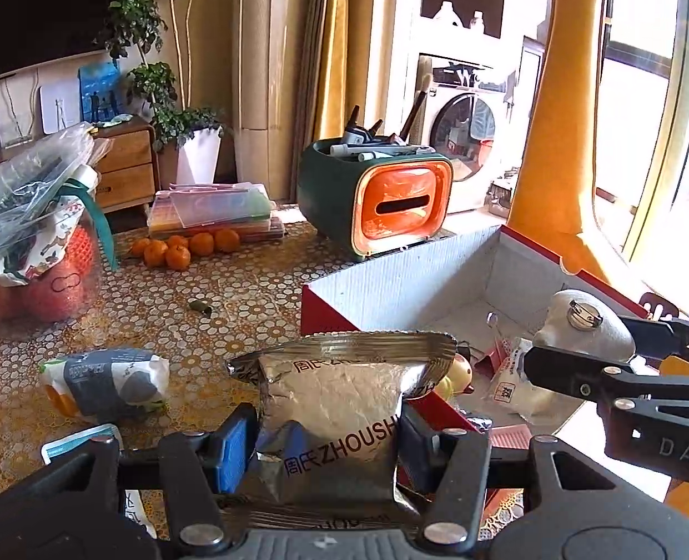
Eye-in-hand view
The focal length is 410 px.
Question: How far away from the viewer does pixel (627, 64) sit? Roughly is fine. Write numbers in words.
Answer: One hundred eighty-nine centimetres.

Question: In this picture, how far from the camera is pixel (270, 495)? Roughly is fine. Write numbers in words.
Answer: Twelve centimetres.

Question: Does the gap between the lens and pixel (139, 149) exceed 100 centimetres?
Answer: Yes.

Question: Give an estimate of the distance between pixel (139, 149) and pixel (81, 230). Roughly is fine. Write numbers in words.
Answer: One hundred twenty-three centimetres.

